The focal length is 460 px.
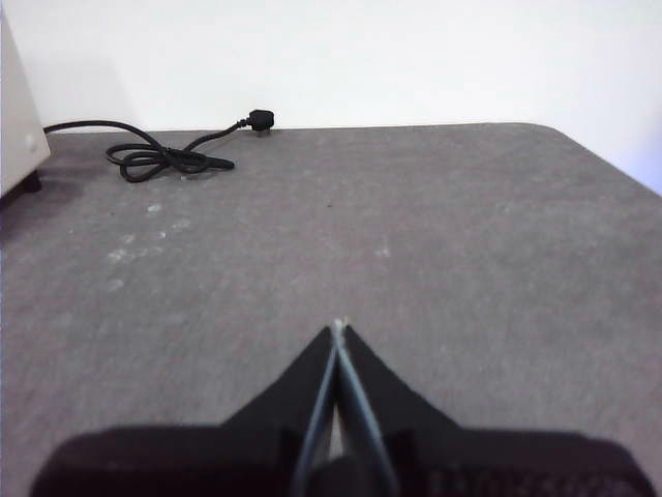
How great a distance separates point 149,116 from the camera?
0.719m

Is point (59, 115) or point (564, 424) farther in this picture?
point (59, 115)

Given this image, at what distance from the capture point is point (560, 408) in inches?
10.74

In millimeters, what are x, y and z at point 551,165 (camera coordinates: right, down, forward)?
(275, -106, 606)

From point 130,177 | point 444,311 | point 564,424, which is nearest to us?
point 564,424

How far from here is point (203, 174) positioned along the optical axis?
58.2 centimetres

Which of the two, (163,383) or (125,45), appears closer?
(163,383)

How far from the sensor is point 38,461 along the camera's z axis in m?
0.242

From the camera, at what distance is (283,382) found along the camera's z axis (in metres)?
0.094

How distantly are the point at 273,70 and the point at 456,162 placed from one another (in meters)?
0.300

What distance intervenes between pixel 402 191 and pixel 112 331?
33.6 centimetres

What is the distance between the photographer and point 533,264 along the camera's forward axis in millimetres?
403

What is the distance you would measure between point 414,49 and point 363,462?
0.686 meters

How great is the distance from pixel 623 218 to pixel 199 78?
1.911ft

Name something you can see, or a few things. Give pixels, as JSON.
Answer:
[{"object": "cord", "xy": [167, 155]}]

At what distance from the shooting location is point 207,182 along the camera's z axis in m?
0.562

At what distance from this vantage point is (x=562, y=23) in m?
0.672

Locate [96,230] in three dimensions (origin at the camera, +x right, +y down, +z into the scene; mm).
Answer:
(-236, -16, 457)
